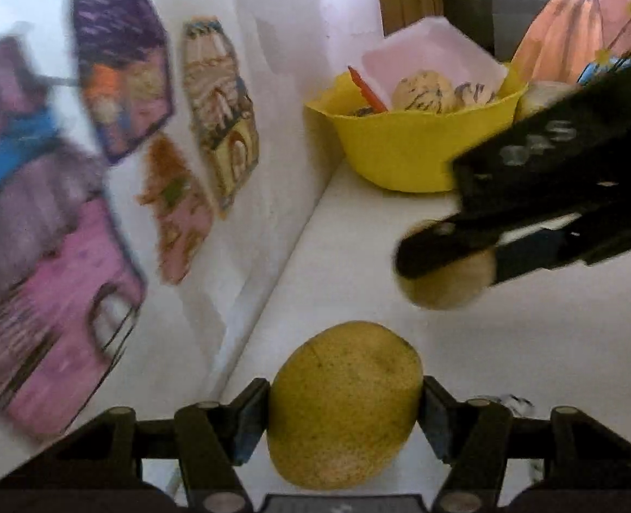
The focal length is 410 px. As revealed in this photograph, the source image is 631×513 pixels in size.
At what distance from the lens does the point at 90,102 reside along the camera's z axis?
0.349 ft

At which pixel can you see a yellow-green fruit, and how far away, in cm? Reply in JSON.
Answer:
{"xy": [343, 403], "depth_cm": 11.7}

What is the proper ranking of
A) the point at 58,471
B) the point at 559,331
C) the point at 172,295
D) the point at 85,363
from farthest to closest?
1. the point at 559,331
2. the point at 172,295
3. the point at 85,363
4. the point at 58,471

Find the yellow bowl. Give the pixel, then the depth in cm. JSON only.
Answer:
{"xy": [410, 150], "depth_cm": 32.0}

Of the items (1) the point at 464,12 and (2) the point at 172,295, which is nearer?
(2) the point at 172,295

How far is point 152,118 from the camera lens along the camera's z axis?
14.0 centimetres

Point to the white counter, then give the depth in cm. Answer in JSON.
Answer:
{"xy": [530, 346], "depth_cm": 19.9}

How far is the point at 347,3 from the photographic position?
1.387 feet

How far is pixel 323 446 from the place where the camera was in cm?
11.5

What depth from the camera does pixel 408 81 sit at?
29.6 centimetres

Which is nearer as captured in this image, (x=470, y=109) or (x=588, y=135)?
(x=588, y=135)

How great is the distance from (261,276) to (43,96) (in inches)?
7.47

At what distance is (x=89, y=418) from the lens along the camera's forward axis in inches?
4.29

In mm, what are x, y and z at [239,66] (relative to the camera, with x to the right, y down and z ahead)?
(-48, -117, 227)

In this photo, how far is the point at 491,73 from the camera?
348 millimetres

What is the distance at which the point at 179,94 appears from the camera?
160mm

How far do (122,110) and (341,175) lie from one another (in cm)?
33.4

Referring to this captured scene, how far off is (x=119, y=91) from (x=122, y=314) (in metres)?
0.077

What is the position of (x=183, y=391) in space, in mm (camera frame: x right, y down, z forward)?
(-56, 55, 156)

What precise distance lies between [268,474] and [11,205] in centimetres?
14.8
